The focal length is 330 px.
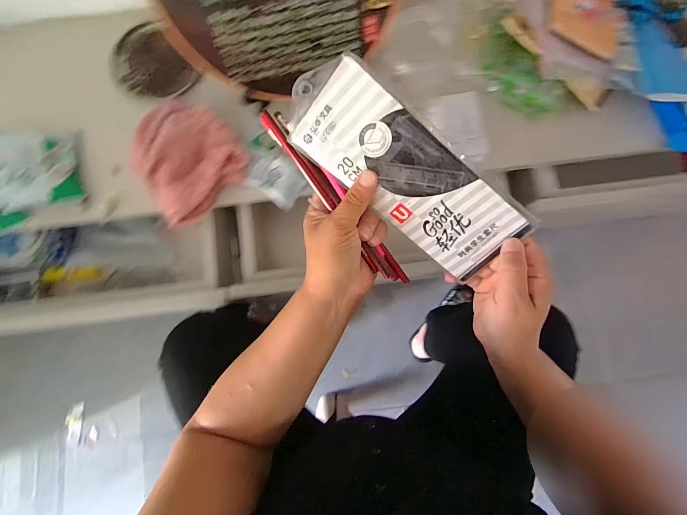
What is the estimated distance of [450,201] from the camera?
282 millimetres

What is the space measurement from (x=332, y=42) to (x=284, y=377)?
415mm

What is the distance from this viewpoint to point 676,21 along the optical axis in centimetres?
43.6

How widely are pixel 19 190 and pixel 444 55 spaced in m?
0.64

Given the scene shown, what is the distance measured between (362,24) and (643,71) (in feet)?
1.34

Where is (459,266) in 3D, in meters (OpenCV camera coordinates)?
(0.111, 0.009, 0.314)

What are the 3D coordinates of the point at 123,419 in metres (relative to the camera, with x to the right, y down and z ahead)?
(-0.631, 0.466, 0.935)

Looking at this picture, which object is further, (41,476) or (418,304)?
(41,476)

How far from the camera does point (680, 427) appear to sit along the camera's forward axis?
0.92 meters

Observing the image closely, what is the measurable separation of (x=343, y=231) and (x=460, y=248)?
11.3cm

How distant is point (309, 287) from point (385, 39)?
0.35 meters

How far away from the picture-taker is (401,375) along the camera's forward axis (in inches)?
32.02

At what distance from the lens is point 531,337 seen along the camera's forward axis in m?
0.29

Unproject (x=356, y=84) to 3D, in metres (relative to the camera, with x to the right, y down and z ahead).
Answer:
(0.010, -0.134, 0.253)

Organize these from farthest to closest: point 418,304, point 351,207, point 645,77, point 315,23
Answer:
point 418,304
point 645,77
point 315,23
point 351,207

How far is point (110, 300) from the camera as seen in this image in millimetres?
637

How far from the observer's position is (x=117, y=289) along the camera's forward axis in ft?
2.04

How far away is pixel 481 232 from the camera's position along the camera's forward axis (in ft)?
0.97

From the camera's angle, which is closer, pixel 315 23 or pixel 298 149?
pixel 298 149

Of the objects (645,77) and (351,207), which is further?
(645,77)

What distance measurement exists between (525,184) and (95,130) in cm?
92.3

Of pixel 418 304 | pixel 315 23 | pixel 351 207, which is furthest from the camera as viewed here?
pixel 418 304

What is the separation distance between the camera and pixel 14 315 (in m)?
0.58
